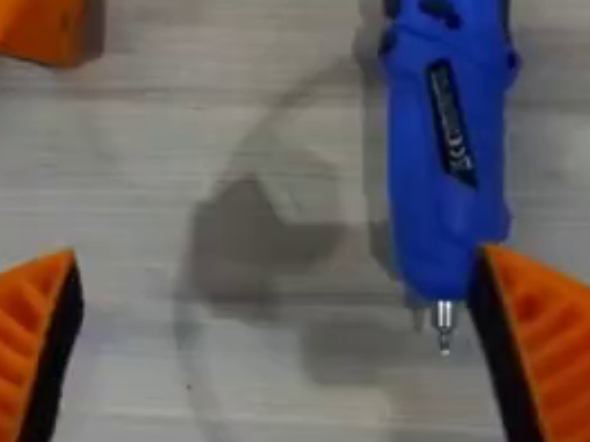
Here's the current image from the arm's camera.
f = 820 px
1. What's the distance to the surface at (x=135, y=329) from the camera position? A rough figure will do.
0.37 metres
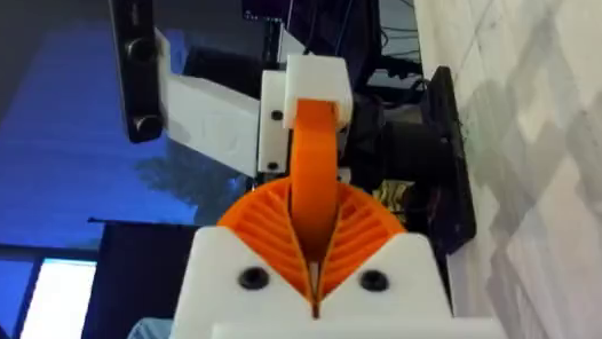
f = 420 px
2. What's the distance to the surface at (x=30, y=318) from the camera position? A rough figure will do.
2.13 metres
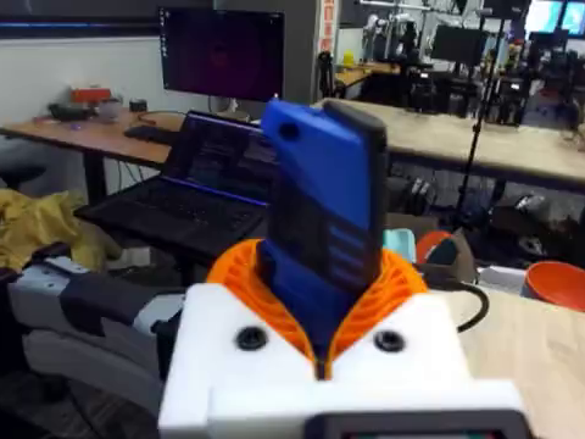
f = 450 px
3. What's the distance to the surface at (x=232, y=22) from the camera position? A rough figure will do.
1.58 metres
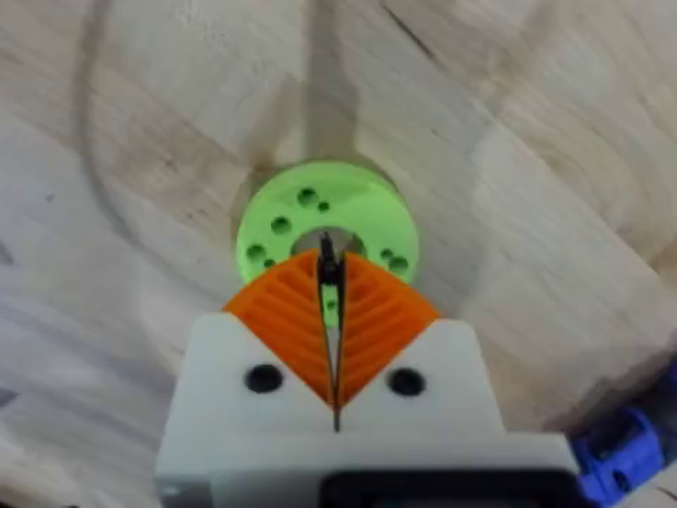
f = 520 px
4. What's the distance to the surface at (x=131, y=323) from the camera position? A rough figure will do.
0.29 metres
